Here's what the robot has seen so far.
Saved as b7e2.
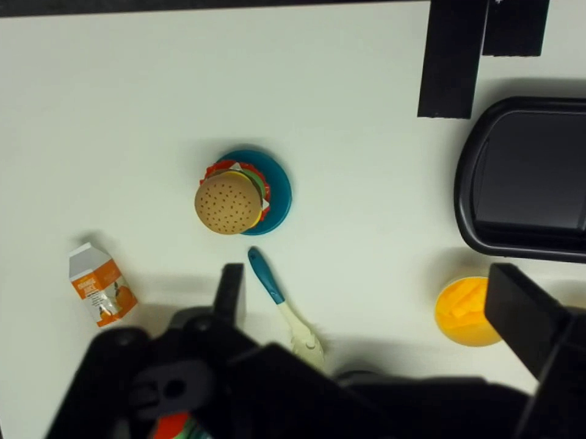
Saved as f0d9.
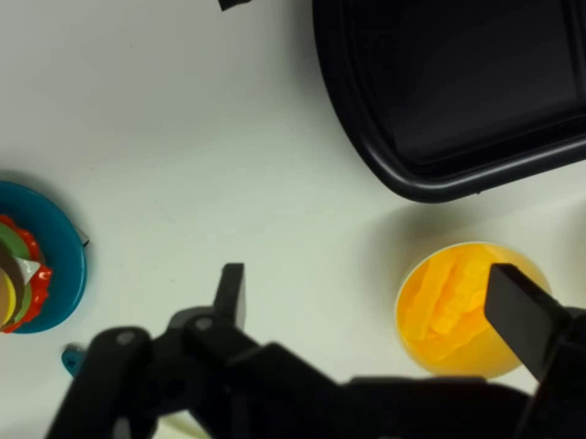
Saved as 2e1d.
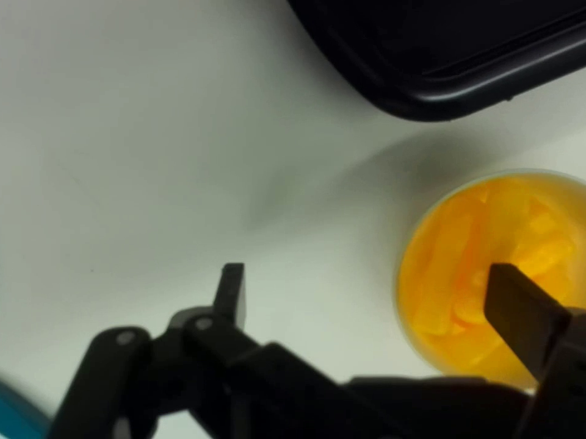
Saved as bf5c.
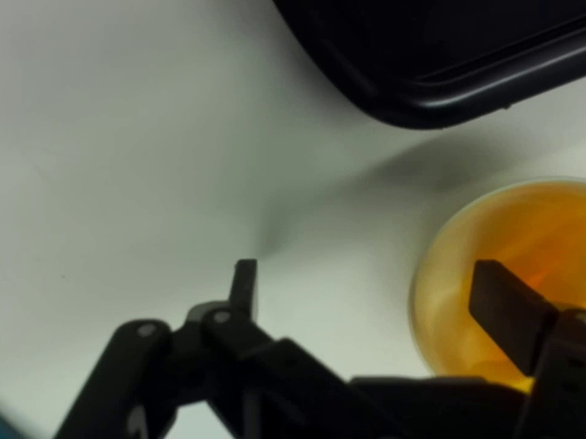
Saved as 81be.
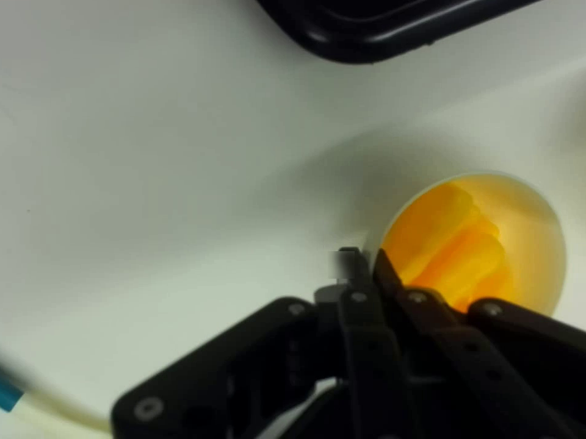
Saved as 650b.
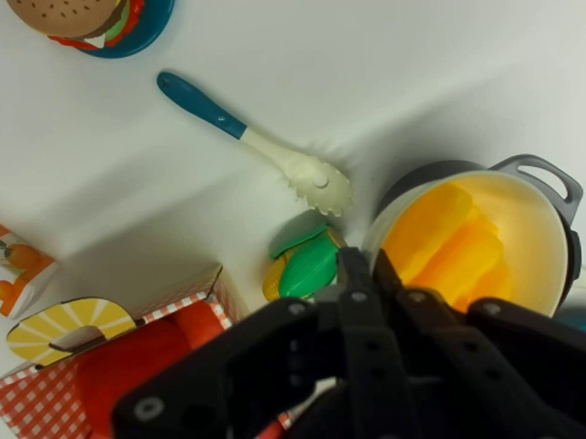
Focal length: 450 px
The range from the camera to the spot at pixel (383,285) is 14.5 cm.
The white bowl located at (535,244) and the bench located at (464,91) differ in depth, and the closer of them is the white bowl.
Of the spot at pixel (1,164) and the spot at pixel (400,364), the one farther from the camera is the spot at pixel (1,164).
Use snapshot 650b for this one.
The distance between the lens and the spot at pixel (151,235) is 36.7 cm.
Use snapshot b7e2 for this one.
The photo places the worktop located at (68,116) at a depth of 52.3 cm.
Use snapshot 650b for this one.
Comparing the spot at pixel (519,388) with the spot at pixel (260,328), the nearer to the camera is the spot at pixel (519,388).
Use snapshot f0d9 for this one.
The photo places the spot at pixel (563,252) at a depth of 27.2 cm.
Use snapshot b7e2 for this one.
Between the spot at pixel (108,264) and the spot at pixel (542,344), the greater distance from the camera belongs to the spot at pixel (108,264).
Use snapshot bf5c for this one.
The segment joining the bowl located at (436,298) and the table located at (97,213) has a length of 14.3 cm.
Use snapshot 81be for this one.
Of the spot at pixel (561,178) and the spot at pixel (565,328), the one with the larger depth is the spot at pixel (561,178).
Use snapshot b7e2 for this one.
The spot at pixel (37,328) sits 63.9 cm from the camera.
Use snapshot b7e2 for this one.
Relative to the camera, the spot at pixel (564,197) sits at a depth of 45.2 cm.
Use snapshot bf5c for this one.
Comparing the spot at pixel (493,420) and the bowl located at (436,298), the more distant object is the bowl located at (436,298).
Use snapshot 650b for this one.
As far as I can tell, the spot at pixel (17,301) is 33.7 cm from the camera.
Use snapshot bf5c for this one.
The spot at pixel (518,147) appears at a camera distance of 17.2 cm.
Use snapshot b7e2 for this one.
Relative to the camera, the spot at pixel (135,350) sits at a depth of 10.2 cm.
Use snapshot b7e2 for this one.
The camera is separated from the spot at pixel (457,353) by 53.1 cm.
